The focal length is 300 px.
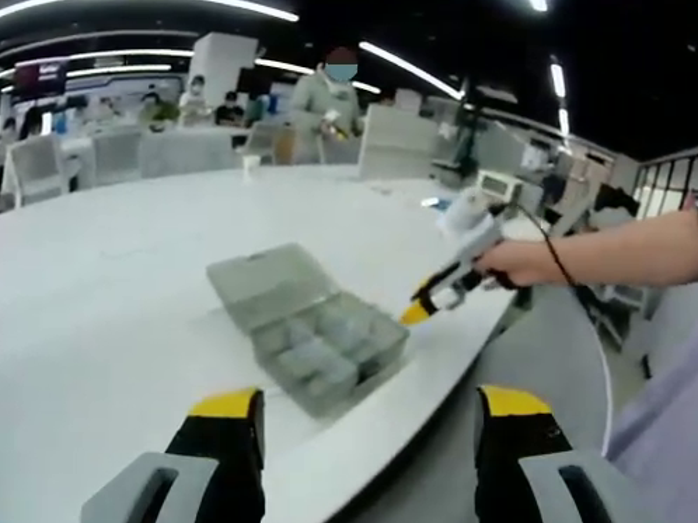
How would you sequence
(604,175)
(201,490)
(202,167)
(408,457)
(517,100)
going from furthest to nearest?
1. (517,100)
2. (604,175)
3. (202,167)
4. (408,457)
5. (201,490)

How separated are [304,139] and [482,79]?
4.563m

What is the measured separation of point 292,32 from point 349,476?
6416 mm

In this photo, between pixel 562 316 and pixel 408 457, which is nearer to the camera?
pixel 408 457

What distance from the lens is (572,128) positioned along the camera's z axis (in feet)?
13.170

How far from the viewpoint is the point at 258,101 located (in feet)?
11.242

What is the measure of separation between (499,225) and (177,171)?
121.0cm

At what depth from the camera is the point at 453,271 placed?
0.410m

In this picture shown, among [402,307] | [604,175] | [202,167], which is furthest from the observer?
[604,175]

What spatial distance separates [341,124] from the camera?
161.1 centimetres

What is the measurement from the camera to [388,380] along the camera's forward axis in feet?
1.151

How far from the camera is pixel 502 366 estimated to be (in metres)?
0.351

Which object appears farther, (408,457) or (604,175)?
(604,175)

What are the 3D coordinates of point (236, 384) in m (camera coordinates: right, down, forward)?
(-0.130, 0.139, 0.302)

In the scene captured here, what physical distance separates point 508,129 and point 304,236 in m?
5.616

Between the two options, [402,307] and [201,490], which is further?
[402,307]

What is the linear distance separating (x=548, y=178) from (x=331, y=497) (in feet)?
18.790

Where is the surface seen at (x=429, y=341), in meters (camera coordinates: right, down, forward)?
(0.121, 0.121, 0.430)

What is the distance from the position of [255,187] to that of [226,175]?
0.677 ft

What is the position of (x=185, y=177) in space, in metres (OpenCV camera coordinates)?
(-0.667, -0.340, 1.050)

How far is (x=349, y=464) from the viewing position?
24.0 centimetres

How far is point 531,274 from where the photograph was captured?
31.7cm

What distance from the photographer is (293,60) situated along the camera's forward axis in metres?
4.709
